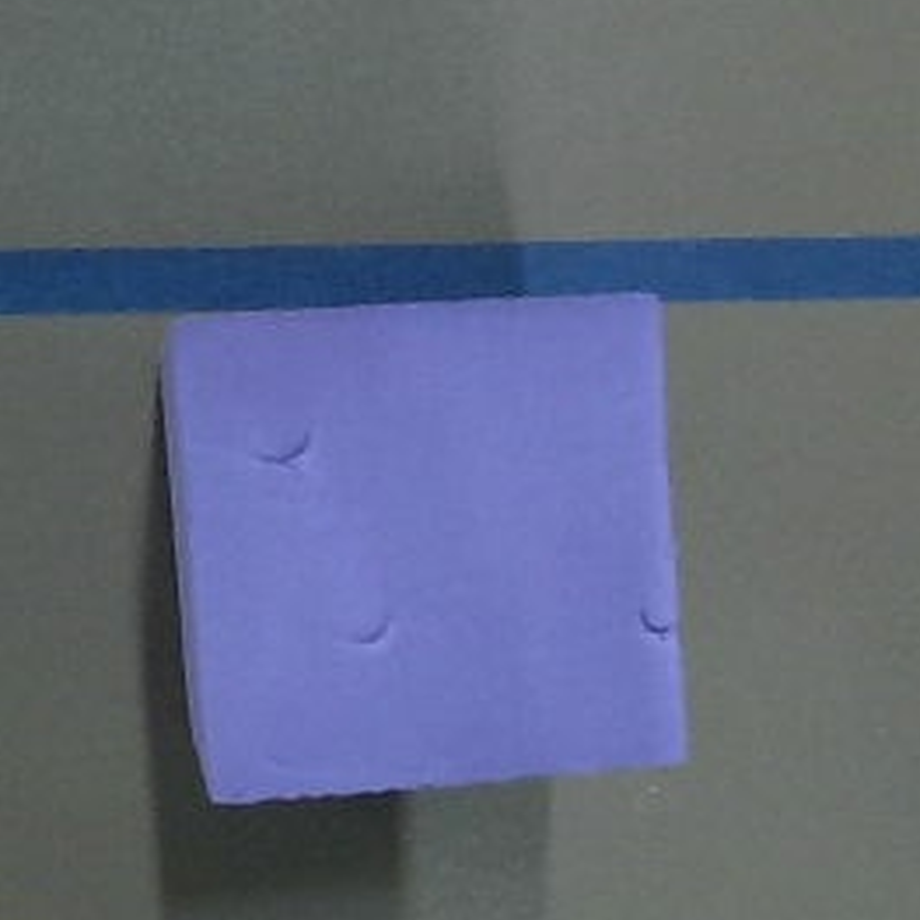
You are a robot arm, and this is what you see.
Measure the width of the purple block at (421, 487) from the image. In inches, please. 2.4 inches
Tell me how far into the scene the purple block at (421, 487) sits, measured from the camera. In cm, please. 19.8 centimeters
